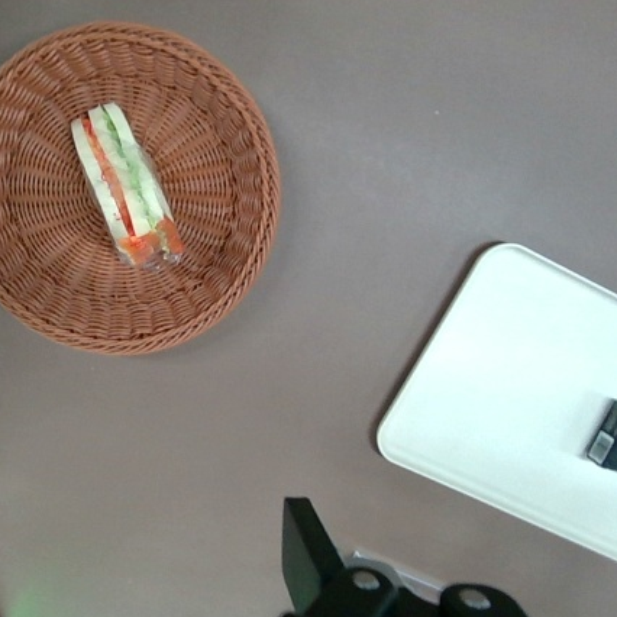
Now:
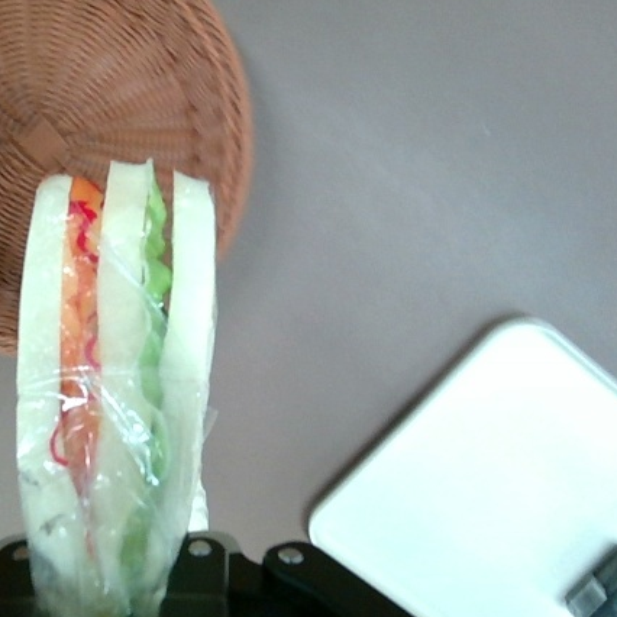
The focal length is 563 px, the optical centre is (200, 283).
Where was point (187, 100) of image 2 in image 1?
[219, 139]
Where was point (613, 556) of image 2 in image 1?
[611, 409]
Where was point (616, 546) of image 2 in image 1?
[612, 401]
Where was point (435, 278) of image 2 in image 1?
[426, 227]
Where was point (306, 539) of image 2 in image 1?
[376, 453]
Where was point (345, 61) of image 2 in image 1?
[325, 85]
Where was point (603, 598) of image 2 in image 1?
[611, 441]
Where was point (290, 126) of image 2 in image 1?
[295, 141]
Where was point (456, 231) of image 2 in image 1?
[434, 188]
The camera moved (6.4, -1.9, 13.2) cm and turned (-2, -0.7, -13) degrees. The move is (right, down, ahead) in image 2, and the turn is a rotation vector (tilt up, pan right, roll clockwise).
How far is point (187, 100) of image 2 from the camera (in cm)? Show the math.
Same point in image 1: (219, 139)
Lens distortion: small
Without the rotation = (219, 139) rotated by (2, 0.7, 13) degrees = (261, 127)
Parallax in x = 261 - 187 = 74 px
Pixels from centre = 261 - 200 = 61 px
Depth = (focal length * move right - pixels from centre * move ahead) / parallax = (563 * 6.4 - 61 * 13.2) / 74 = (3603.2 - 805.2) / 74 = 2798 / 74 = 37.8 cm
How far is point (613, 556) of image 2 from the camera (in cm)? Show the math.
Same point in image 1: (611, 409)
Lens distortion: small
Without the rotation = (611, 409) rotated by (2, 0.7, 13) degrees = (581, 479)
Parallax in y = 479 - 556 = -77 px
Pixels from centre = 479 - 283 = 196 px
Depth = (focal length * move down - pixels from centre * move ahead) / parallax = (563 * (-1.9) - 196 * 13.2) / (-77) = (-1069.7 - 2587.2) / (-77) = -3656.9 / (-77) = 47.5 cm
